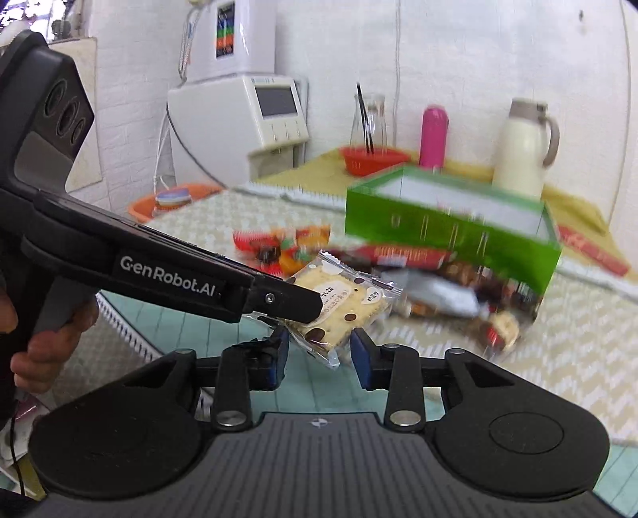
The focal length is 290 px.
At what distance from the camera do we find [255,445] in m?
0.047

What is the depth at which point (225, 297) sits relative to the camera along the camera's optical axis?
0.083m

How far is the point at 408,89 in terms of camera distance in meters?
0.679

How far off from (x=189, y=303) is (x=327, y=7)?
3.180 ft

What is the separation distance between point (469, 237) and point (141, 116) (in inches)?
42.55

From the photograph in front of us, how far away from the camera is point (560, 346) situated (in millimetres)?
208

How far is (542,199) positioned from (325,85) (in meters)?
0.691

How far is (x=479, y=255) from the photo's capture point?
302mm

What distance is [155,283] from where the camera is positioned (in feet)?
0.224

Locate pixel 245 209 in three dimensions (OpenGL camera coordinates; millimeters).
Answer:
(-128, 85, -495)

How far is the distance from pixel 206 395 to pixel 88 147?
96.5 centimetres

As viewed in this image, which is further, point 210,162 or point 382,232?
point 210,162

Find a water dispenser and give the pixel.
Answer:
(255,128)

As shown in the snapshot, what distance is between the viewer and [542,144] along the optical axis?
1.558 ft

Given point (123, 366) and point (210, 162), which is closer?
point (123, 366)

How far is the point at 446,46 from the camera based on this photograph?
1.861ft

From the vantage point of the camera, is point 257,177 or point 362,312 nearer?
point 362,312

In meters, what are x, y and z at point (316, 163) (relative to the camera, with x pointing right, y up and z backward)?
(-0.010, 0.274, -0.824)
